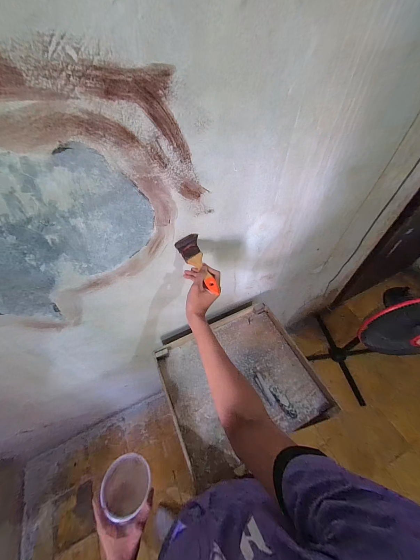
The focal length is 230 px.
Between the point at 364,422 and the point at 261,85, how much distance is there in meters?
1.825

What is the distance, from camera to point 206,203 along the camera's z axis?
21.96 inches

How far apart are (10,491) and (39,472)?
11.9 centimetres

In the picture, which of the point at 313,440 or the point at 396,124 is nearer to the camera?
the point at 396,124

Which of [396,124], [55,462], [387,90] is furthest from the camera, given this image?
[55,462]

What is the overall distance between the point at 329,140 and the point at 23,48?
64.8cm

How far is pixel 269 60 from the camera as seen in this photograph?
1.263 ft

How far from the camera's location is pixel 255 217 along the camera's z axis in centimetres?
68.4

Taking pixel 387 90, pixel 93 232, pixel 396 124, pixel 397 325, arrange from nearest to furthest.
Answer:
pixel 93 232
pixel 387 90
pixel 396 124
pixel 397 325

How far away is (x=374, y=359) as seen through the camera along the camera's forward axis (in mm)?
1554

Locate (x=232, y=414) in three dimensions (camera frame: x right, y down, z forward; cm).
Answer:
(3.8, 24.3, 44.5)

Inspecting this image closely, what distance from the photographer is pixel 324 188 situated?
72.9 centimetres

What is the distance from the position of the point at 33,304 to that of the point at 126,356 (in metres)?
0.496

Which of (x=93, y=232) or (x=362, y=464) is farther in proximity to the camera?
(x=362, y=464)

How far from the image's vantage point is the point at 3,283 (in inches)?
18.41

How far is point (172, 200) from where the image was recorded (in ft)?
1.664

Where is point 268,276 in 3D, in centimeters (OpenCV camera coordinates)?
(24.7, -2.5, 101.5)

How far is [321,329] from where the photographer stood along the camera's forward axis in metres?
1.744

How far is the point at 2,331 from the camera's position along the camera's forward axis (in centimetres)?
57.0

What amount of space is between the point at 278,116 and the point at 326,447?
1.640 m

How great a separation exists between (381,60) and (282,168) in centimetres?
28.2

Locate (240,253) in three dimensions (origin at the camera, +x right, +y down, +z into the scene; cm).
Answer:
(9.8, -9.5, 77.7)

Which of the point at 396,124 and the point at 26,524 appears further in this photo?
the point at 26,524
